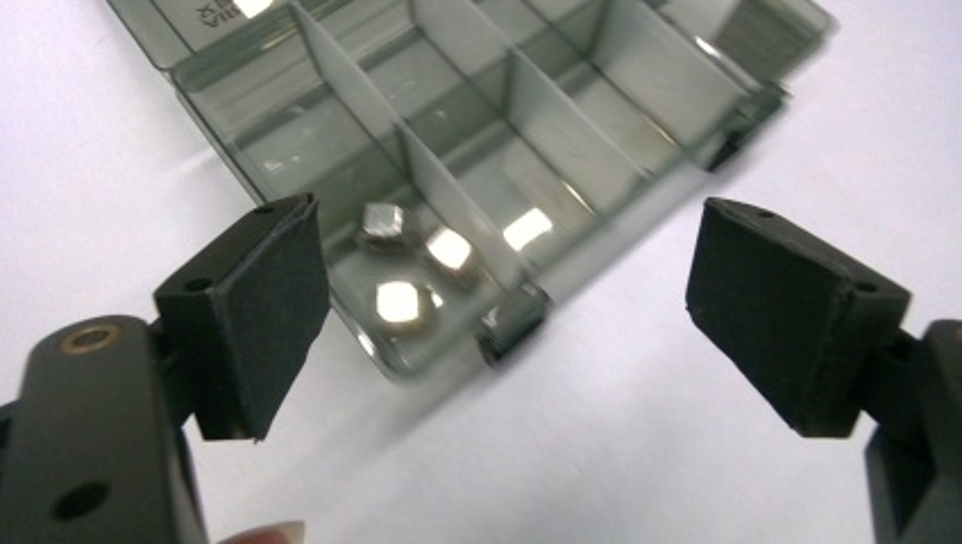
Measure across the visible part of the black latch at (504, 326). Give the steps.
True size: about 2.6 cm
Edges: (481, 350), (541, 291)
Size in the image = sqrt((541 - 481)^2 + (350 - 291)^2) = 84 px
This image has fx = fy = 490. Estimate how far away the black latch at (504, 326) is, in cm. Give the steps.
Distance = focal length * true size / size in the image = 490 * 2.6 / 84 = 15.2 cm
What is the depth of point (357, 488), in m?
0.16
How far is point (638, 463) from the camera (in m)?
0.17
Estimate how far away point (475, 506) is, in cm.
16.2
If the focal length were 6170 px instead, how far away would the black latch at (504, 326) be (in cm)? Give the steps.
Distance = focal length * true size / size in the image = 6170 * 2.6 / 84 = 191.0 cm
